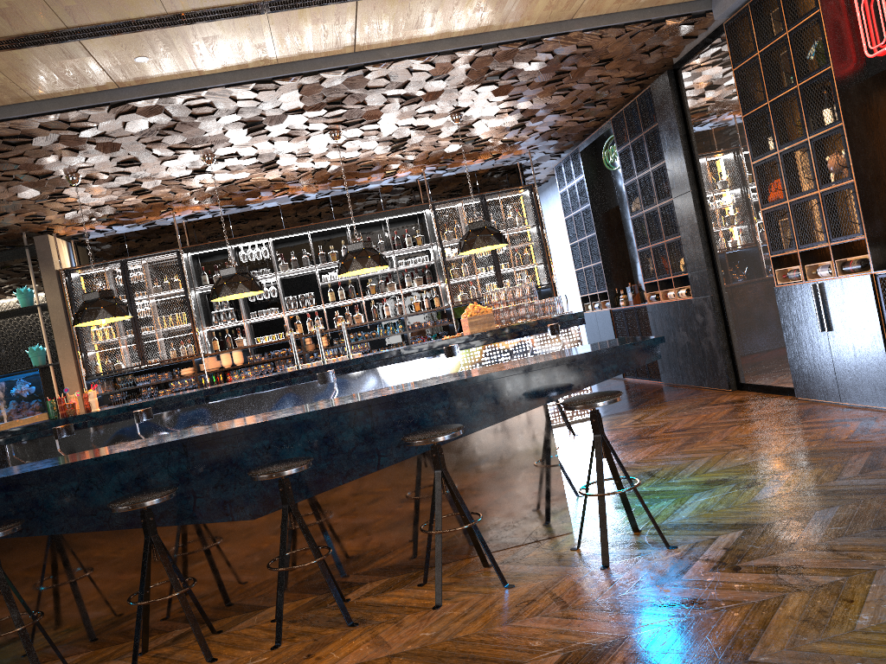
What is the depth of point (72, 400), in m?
7.90
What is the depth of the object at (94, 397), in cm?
777.2
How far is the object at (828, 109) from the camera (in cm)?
606.6
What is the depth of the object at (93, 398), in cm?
789.1
